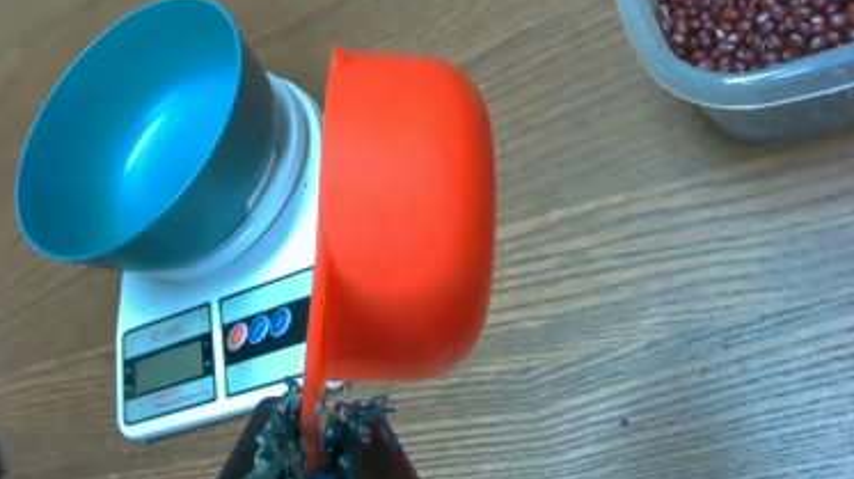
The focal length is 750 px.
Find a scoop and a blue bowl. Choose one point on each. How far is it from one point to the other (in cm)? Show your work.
Scoop: at (438, 228), depth: about 8.9 cm
Blue bowl: at (147, 152), depth: about 48.5 cm
Gap in the image plane: about 13.6 cm
Depth gap = 48.5 - 8.9 = 39.6 cm
Straight-line distance = sqrt(gap in the image plane^2 + depth gap^2) = sqrt(13.6^2 + 39.6^2) = 41.9 cm
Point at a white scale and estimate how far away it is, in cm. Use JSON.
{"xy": [214, 315], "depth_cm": 42.0}
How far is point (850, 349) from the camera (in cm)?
27.5
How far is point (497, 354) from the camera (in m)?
0.345
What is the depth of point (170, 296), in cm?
44.1
